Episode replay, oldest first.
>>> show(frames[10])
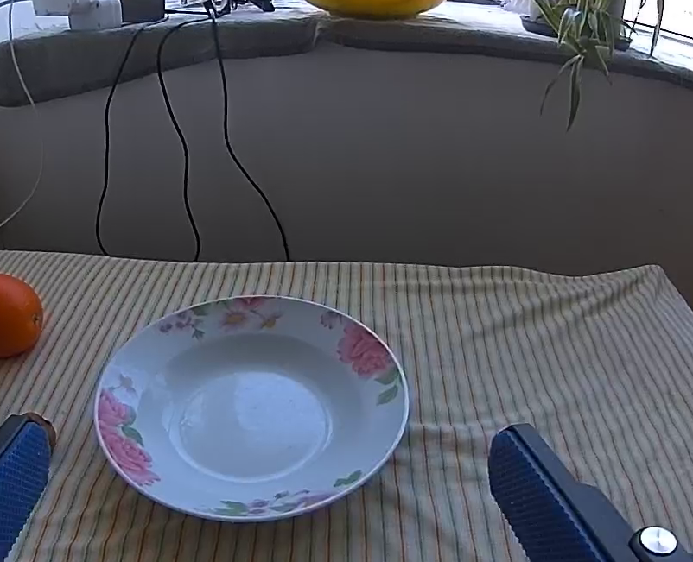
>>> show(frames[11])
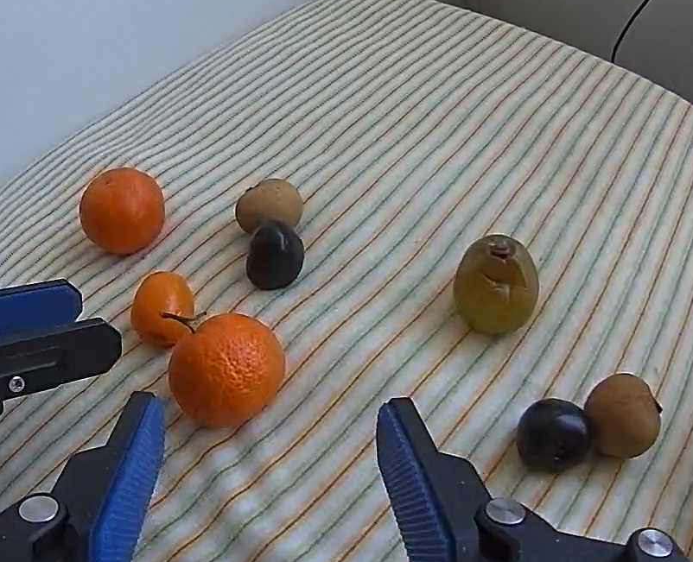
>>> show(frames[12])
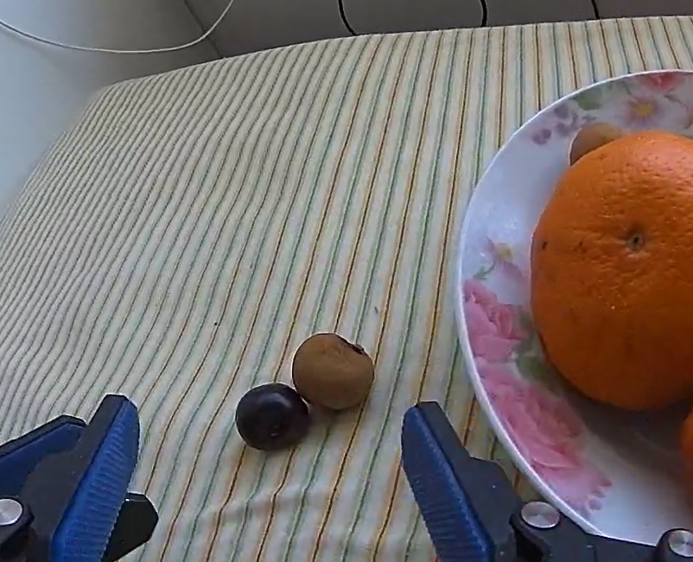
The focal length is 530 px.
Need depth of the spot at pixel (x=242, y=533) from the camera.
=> 6.4 in.
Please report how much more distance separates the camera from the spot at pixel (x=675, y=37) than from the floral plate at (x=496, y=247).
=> 2.4 in.
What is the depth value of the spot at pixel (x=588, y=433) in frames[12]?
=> 5.2 in.
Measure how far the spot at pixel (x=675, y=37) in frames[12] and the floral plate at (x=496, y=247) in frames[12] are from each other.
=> 7.5 in.
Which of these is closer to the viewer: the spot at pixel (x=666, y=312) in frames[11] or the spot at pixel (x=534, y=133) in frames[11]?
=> The spot at pixel (x=666, y=312) in frames[11].
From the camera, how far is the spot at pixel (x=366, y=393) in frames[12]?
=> 6.9 in.
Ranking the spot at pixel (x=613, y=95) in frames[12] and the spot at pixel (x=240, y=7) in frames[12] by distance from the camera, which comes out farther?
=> The spot at pixel (x=240, y=7) in frames[12].
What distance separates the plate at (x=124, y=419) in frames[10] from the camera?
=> 10.8 in.
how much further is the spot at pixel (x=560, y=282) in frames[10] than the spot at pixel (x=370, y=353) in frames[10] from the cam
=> 4.8 in.
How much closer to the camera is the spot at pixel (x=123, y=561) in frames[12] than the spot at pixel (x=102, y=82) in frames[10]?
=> 14.3 in.
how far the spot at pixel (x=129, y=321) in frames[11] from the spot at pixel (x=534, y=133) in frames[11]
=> 8.4 in.
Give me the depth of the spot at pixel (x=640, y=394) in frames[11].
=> 5.7 in.
